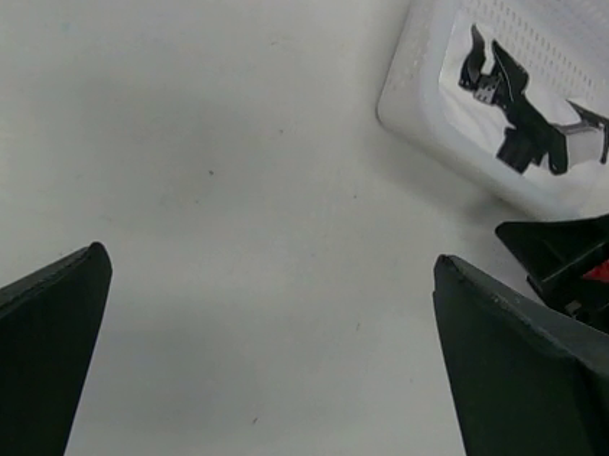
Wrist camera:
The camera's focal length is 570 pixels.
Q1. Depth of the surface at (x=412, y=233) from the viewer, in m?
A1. 0.485 m

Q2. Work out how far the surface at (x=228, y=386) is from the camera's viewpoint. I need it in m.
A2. 0.400 m

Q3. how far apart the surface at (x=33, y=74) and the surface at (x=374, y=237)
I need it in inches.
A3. 10.9 in

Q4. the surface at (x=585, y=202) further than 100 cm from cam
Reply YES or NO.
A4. NO

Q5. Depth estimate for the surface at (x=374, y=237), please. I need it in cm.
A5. 46.4 cm

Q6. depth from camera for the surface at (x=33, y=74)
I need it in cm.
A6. 33.1 cm

